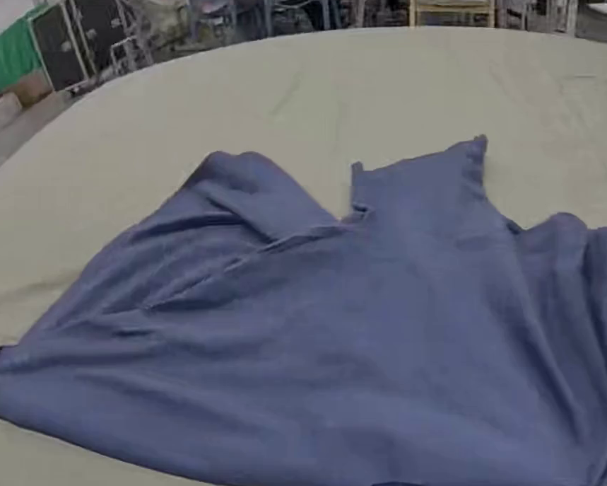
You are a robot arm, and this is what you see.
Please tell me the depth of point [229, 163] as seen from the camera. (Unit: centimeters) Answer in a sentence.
Measured from the camera, point [229, 163] is 51.2cm away.

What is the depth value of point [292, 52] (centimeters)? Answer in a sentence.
The depth of point [292, 52] is 104.0cm.

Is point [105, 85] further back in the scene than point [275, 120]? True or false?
True.

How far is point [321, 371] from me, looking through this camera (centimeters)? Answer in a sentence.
Point [321, 371] sits 26.5cm from the camera.

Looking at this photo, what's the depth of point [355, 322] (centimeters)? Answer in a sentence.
Point [355, 322] sits 29.0cm from the camera.

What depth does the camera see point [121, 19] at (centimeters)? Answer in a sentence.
The range from the camera to point [121, 19] is 490.9cm.

